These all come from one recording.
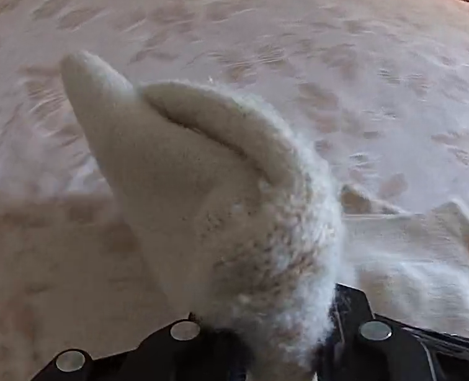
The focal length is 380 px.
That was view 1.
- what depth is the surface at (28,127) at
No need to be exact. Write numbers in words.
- three hundred seventy-seven millimetres
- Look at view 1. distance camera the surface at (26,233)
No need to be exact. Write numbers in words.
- three hundred five millimetres
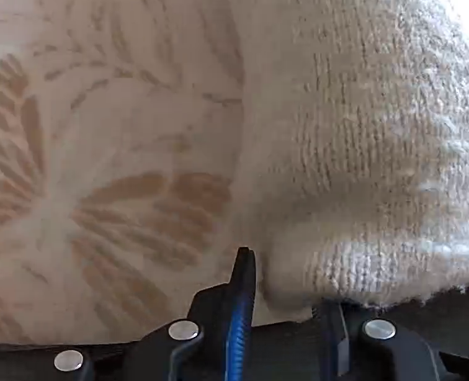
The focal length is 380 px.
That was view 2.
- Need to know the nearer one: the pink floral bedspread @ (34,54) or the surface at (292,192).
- the surface at (292,192)
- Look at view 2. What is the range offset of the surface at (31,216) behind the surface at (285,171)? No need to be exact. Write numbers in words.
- forty-five millimetres
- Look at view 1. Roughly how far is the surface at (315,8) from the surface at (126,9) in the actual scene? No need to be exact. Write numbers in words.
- three hundred ninety-eight millimetres
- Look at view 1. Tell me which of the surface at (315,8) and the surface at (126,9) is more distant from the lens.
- the surface at (315,8)
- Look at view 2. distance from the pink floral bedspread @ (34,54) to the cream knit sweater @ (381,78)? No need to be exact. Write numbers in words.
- one hundred sixty-two millimetres
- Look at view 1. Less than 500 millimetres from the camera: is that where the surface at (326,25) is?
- nope
